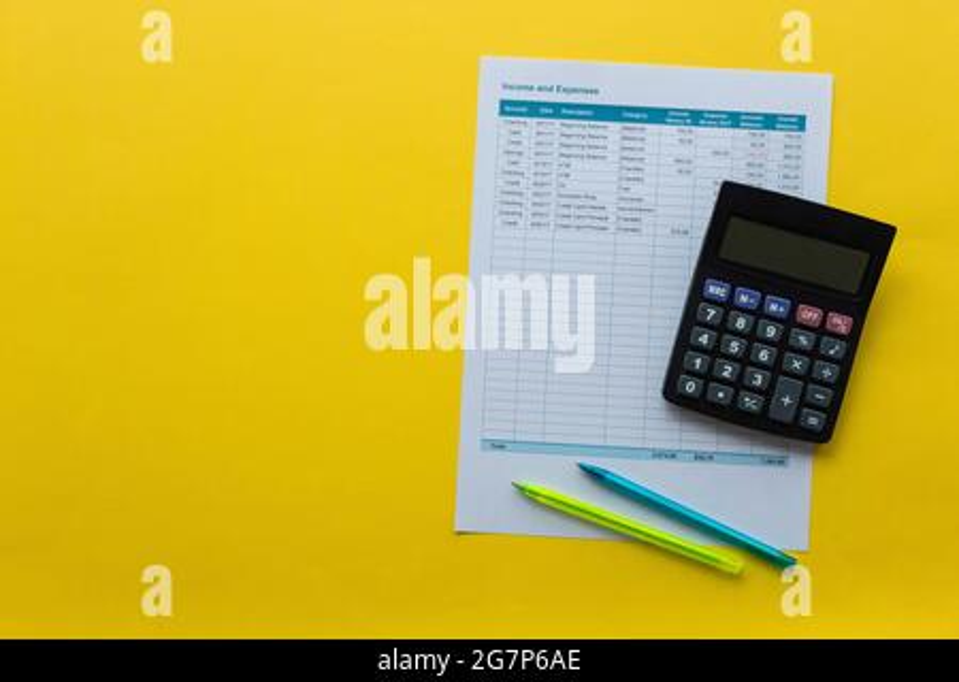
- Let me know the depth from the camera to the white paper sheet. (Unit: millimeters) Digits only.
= 825
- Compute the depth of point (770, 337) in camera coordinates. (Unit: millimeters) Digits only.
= 801
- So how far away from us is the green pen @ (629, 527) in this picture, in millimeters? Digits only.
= 814
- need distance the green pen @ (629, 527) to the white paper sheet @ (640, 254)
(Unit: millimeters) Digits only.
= 169
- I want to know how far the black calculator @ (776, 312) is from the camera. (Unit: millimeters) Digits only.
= 801
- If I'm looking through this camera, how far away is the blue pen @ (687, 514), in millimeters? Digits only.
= 814
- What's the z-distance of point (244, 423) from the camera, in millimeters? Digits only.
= 821
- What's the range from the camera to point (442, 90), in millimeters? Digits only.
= 824
